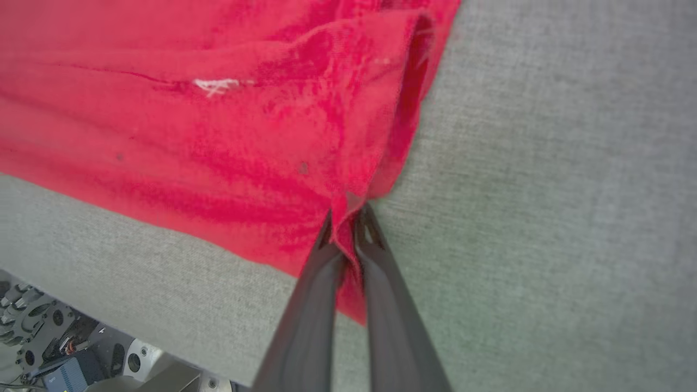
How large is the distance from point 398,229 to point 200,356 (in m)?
0.123

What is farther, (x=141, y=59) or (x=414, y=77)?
(x=141, y=59)

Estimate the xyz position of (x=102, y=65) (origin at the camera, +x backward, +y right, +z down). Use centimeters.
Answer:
(-12.2, -11.6, -6.1)

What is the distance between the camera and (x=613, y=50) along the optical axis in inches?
3.37

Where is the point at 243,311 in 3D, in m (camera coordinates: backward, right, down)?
(-0.121, -0.047, 0.055)

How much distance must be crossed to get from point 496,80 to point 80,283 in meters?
0.234

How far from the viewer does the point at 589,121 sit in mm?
88

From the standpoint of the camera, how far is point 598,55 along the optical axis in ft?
0.284

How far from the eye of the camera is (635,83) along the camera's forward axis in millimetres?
85

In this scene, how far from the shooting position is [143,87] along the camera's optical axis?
11.7 centimetres

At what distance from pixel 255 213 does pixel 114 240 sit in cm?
8.5

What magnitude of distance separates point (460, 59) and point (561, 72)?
3.4 cm

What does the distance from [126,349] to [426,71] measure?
528mm

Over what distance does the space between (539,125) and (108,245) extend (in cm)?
20.3

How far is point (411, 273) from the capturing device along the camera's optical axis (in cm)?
10.3

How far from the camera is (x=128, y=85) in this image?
0.389 feet

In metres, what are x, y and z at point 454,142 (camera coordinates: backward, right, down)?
(-0.096, 0.039, -0.018)

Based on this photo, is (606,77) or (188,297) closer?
(606,77)

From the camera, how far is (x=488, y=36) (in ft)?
0.302

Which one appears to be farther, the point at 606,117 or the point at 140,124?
the point at 140,124

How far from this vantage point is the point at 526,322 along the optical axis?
97 mm
